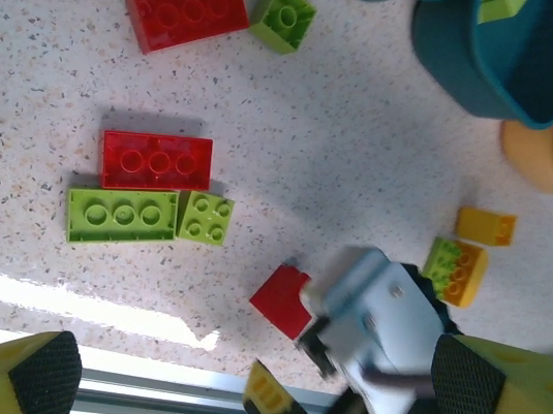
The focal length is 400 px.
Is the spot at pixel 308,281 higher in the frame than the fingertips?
Yes.

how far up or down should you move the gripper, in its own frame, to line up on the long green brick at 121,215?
In the tool frame, the vertical correction needed to align with the long green brick at 121,215 is 1.6 inches down.

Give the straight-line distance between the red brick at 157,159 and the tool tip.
The red brick at 157,159 is located 6.5 inches from the end effector's fingertips.

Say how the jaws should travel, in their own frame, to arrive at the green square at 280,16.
The TCP reaches the green square at 280,16 after a tool-frame translation of 0.5 inches to the right, 2.6 inches up and 8.3 inches forward.

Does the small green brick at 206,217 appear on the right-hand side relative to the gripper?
no

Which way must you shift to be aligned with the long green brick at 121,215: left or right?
Relative to the gripper, the long green brick at 121,215 is on the left.

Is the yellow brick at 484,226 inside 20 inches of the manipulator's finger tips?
yes

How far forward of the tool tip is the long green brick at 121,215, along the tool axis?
Along the tool axis, the long green brick at 121,215 sits beyond the tool tip by 5.6 inches.

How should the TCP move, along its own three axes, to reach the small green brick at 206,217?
In the gripper frame, the offset from the fingertips to the small green brick at 206,217 is 1.3 inches to the left, 2.0 inches down and 6.2 inches forward.

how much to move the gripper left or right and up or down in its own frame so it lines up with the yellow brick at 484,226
To center the yellow brick at 484,226 on the tool axis, the gripper moves 8.7 inches to the right and 4.7 inches down.

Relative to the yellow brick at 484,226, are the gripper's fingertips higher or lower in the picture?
In the picture, the gripper's fingertips appear lower than the yellow brick at 484,226.

